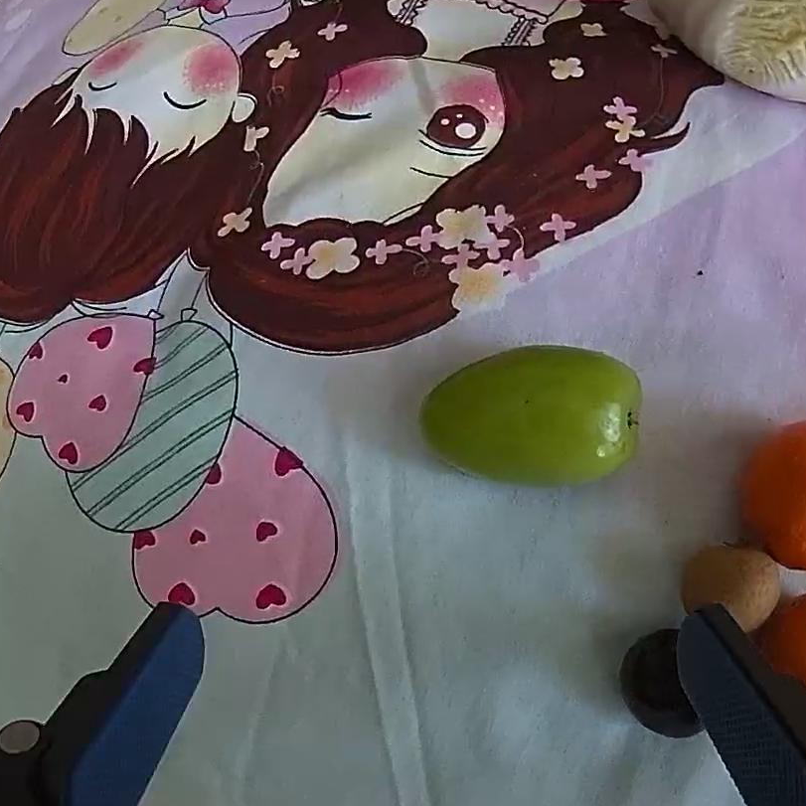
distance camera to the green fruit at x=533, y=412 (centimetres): 14
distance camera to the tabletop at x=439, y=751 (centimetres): 15
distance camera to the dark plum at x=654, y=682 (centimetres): 14
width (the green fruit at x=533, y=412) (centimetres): 3
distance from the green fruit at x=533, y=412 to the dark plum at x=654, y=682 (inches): 3
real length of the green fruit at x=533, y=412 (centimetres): 5
